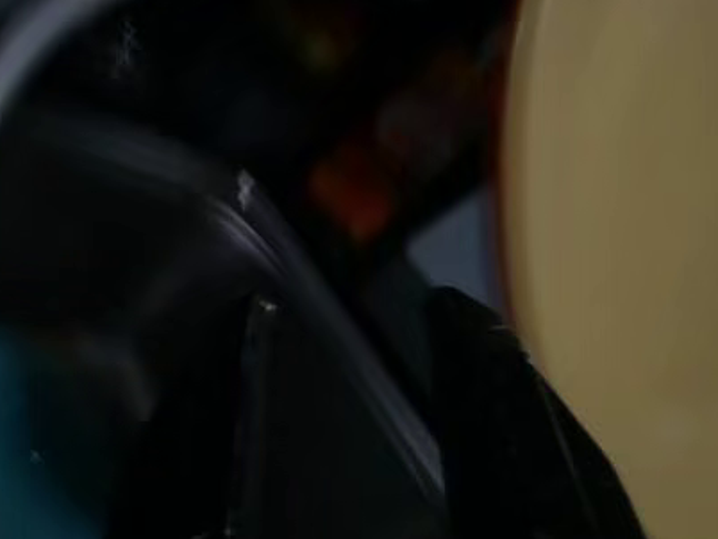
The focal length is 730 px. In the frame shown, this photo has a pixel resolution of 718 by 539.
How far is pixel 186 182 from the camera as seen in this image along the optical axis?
1.825 feet

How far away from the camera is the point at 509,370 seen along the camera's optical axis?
92mm

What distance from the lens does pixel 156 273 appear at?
0.583 metres

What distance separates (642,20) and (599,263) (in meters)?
0.068

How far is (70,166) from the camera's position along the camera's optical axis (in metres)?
0.462

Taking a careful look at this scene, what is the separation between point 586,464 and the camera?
0.080 meters

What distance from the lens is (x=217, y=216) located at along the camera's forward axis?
1.931ft

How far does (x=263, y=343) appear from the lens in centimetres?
9.9

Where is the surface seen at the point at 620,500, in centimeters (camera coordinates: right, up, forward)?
(2.6, -2.3, 7.8)

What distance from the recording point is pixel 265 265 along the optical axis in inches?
23.96

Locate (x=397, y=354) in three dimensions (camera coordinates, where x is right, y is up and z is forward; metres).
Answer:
(0.031, -0.068, 0.605)

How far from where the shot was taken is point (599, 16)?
18.1cm

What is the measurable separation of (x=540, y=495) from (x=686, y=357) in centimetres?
15.7

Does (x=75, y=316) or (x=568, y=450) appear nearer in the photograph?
(x=568, y=450)

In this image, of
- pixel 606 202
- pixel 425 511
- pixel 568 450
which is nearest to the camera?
pixel 568 450

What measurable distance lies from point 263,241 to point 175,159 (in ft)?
0.353

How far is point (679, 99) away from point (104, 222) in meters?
0.411

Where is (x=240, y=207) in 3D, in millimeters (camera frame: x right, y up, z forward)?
(-102, 54, 617)

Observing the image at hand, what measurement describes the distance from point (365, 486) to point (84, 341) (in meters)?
0.248

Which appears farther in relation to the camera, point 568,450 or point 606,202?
point 606,202

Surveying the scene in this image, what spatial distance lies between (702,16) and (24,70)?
0.839 ft

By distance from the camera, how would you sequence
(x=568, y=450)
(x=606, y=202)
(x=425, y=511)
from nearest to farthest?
(x=568, y=450), (x=606, y=202), (x=425, y=511)

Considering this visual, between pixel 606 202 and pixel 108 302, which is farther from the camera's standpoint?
pixel 108 302
